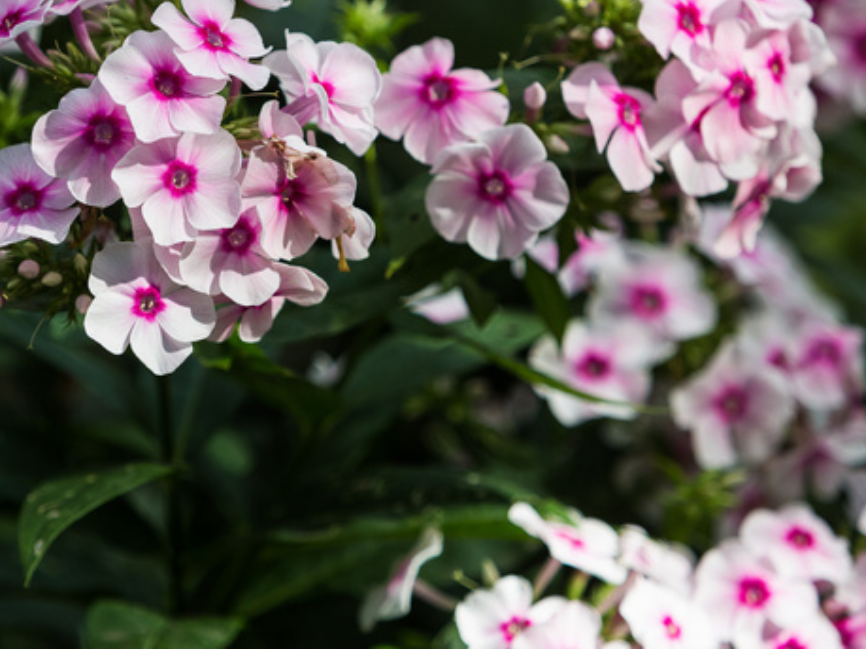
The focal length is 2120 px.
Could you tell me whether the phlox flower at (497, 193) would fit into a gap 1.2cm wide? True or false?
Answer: false
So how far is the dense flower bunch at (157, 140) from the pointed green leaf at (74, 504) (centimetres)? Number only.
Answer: 8.7
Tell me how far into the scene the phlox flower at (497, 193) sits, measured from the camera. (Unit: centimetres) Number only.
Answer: 43.3
